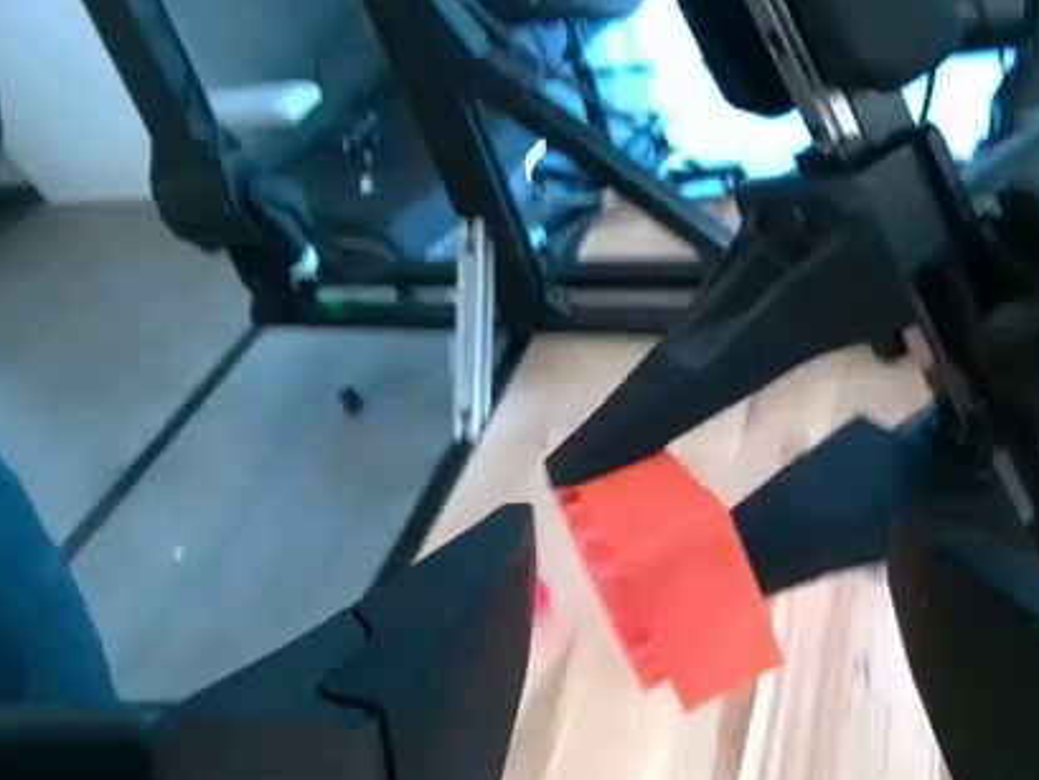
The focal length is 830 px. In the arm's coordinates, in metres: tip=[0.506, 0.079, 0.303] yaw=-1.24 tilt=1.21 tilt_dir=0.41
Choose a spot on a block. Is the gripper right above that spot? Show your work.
Block: pixel (671, 580)
Spot straight below the gripper: (760, 684)
Gap right in the picture ≈ -0.011 m
Gap up in the picture ≈ 0.010 m
Picture right, in the arm's axes = (cos(yaw), sin(yaw)) = (cos(-1.24), sin(-1.24)) = (0.325, -0.946)
Picture up, in the arm's axes = (-sin(yaw), cos(yaw)) = (0.946, 0.325)
Move = gap right × picture right + gap up × picture up = -0.011 × (0.325, -0.946) + 0.010 × (0.946, 0.325) = (0.006, 0.014) m
New position = tip + move = (0.506, 0.079) + (0.006, 0.014) = (0.512, 0.093) m
Length of the move = √(0.006² + 0.014²) = 0.015 m
Lined up (within 0.02 m)? 0.015 < 0.02, so yes
